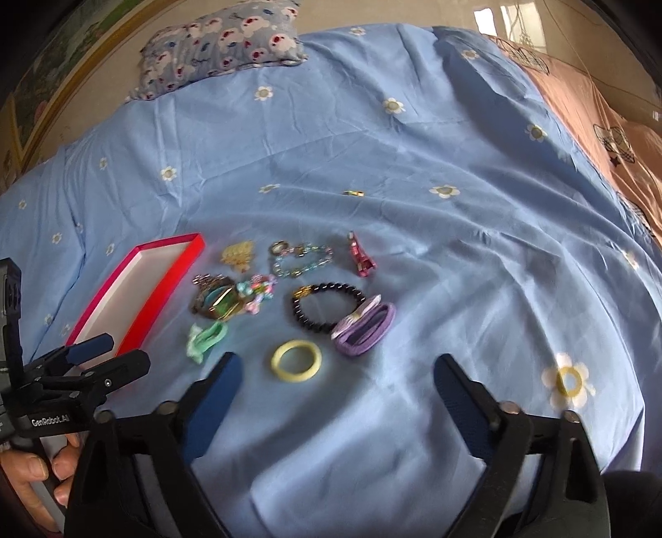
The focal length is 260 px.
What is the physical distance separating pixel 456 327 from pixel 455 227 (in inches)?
5.21

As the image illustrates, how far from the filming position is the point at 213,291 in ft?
0.94

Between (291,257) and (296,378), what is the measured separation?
0.548 feet

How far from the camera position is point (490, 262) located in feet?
0.71

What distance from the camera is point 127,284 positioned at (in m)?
0.37

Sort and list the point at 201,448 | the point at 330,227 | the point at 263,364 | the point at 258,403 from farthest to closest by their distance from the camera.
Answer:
the point at 330,227 → the point at 263,364 → the point at 258,403 → the point at 201,448

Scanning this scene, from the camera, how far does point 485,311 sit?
0.579 ft

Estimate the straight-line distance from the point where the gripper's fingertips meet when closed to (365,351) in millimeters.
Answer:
50

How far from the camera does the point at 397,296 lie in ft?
0.69

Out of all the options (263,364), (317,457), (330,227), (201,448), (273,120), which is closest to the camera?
(201,448)

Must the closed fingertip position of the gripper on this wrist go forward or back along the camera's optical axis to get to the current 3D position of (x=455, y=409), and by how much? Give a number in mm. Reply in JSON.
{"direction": "back", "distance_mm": 45}

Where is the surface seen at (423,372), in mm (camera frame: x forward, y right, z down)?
(157, 59, 59)

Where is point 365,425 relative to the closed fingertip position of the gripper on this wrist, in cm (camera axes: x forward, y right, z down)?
(1.0, 1.6, 5.1)

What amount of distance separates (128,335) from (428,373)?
0.33m

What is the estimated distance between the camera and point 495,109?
0.37 metres

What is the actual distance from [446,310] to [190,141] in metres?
0.70

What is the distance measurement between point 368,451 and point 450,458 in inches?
1.97

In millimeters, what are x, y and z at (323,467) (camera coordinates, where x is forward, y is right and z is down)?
(126, -8, 112)

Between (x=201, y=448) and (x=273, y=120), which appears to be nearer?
(x=201, y=448)

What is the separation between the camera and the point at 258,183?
20.05 inches

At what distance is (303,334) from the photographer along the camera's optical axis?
20.9 centimetres

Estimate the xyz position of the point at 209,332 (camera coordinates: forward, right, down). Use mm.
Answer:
(221, -122, 46)

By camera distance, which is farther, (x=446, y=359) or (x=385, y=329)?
(x=385, y=329)

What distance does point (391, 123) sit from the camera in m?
0.47

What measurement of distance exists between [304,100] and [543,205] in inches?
21.74

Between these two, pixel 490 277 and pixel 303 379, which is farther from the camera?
pixel 490 277

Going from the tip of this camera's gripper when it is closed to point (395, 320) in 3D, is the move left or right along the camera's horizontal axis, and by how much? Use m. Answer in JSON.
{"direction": "right", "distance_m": 0.044}
